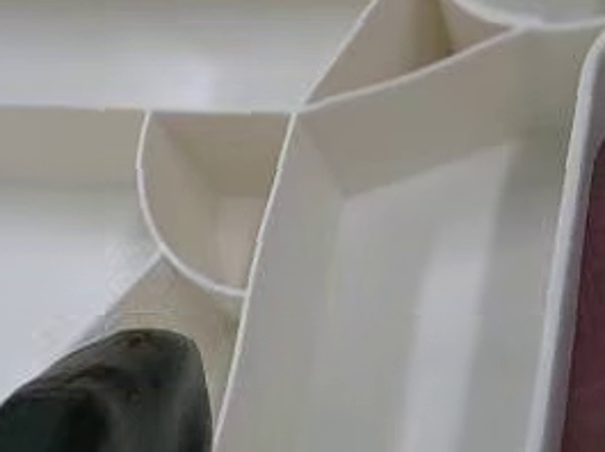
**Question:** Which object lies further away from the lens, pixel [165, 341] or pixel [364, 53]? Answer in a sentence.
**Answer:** Given pixel [165, 341] and pixel [364, 53], the farther one from the lens is pixel [364, 53].

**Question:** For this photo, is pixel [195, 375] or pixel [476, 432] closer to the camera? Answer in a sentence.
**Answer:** In the depth comparison of pixel [195, 375] and pixel [476, 432], the closer one is pixel [195, 375].

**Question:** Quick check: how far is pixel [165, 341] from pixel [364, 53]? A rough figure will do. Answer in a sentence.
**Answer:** The direct distance between pixel [165, 341] and pixel [364, 53] works out to 4 in.

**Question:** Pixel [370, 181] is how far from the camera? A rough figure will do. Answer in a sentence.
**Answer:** The depth of pixel [370, 181] is 7 in.

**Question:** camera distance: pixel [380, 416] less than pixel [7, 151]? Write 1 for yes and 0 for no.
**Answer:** 1

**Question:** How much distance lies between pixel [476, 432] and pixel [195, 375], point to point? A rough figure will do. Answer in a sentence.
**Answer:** The Euclidean distance from pixel [476, 432] to pixel [195, 375] measures 3 in.

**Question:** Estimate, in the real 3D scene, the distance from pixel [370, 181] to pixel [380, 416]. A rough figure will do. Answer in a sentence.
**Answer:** Between pixel [370, 181] and pixel [380, 416], the distance is 2 in.

